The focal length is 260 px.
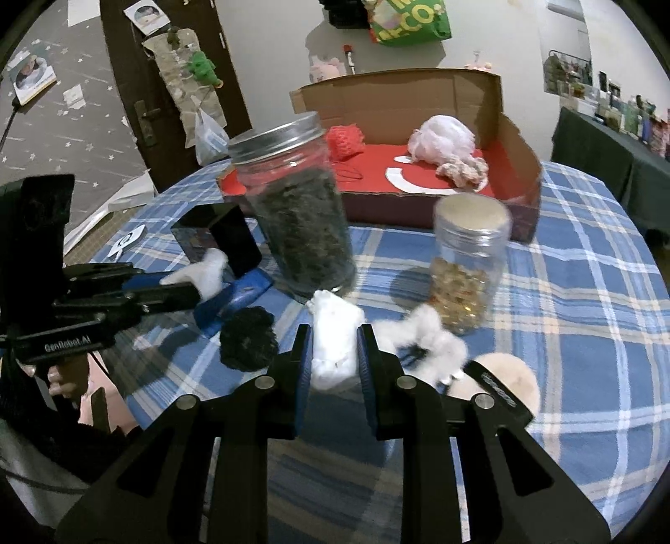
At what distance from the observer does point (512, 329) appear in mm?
135

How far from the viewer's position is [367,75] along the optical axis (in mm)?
346

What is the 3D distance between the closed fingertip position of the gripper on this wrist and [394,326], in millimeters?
42

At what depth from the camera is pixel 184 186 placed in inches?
22.19

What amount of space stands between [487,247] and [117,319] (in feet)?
0.637

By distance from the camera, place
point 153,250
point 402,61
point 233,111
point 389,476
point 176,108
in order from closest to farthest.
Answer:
point 389,476 → point 153,250 → point 402,61 → point 176,108 → point 233,111

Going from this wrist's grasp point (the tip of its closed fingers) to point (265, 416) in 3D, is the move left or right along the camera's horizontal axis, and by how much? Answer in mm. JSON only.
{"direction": "left", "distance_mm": 21}

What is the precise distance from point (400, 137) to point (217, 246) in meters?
0.365

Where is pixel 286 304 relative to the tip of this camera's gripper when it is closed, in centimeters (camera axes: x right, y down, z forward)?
(-3.8, -0.7, 7.0)

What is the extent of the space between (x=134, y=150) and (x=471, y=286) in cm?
135.5

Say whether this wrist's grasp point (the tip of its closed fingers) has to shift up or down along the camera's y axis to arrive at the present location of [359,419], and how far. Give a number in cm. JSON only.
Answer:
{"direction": "down", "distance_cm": 4.6}

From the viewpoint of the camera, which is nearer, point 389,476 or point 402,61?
point 389,476

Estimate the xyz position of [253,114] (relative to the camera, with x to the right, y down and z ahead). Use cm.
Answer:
(-54.2, -103.1, 147.8)

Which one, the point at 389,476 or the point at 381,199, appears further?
the point at 381,199

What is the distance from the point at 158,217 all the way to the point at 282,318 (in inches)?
16.96

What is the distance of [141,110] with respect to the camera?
0.830 meters

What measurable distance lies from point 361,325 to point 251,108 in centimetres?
181.0

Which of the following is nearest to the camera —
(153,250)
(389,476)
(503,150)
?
(389,476)

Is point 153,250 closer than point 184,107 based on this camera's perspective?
Yes

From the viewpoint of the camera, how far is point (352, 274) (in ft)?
0.628

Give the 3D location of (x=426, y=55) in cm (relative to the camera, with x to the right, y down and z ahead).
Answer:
(43.1, -97.6, 83.3)

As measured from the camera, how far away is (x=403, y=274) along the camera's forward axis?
7.63 inches

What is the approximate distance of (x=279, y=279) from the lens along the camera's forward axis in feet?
0.729

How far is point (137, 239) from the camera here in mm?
380

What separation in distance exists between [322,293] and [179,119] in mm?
1475

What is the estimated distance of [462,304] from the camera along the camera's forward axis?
13.0 centimetres

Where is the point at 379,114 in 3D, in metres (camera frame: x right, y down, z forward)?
(0.080, -0.267, 0.390)
